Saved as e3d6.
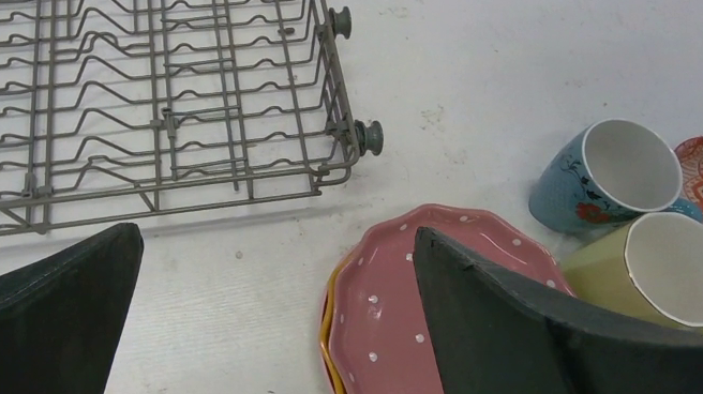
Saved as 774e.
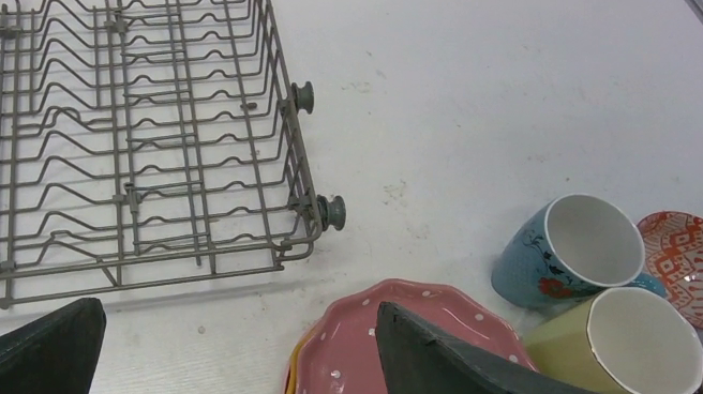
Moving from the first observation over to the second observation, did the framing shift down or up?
up
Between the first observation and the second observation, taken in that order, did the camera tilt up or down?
up
